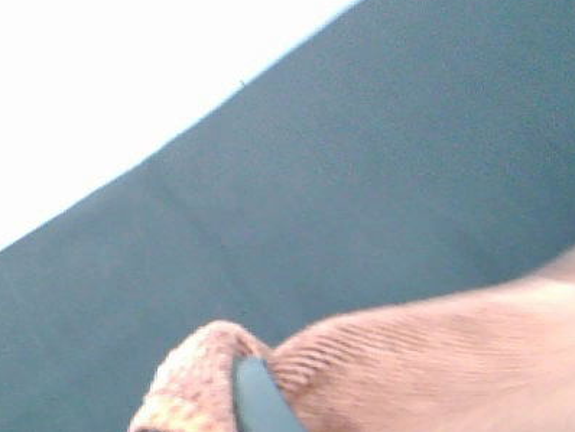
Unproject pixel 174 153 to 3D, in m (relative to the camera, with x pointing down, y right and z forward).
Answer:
(-0.082, -0.149, 0.926)

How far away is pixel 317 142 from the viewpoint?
821mm

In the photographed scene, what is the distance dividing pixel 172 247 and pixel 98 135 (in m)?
0.266

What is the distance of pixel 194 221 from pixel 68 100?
0.273 meters

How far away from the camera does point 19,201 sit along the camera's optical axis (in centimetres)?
96.2

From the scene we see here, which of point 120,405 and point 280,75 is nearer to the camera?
point 120,405

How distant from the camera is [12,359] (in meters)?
0.756

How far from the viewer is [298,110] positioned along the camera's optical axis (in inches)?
34.86

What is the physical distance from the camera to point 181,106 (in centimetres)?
100.1

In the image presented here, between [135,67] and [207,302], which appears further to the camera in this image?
[135,67]

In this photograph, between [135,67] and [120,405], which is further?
[135,67]

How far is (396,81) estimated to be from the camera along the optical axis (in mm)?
843

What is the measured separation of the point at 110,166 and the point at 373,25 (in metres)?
0.406

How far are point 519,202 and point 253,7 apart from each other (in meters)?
0.502

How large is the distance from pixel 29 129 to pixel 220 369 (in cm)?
89.0

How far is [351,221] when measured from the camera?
0.705m

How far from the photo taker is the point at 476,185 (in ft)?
2.215

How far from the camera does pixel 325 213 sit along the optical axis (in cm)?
72.9

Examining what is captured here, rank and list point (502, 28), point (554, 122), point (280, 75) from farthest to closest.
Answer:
point (280, 75) → point (502, 28) → point (554, 122)

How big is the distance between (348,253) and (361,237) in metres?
0.021

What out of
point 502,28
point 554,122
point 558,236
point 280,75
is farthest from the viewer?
point 280,75

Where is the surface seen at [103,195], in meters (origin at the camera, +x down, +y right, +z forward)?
(-0.027, -0.243, 0.925)

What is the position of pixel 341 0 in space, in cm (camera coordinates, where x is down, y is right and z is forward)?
(-30.4, 7.5, 102.7)
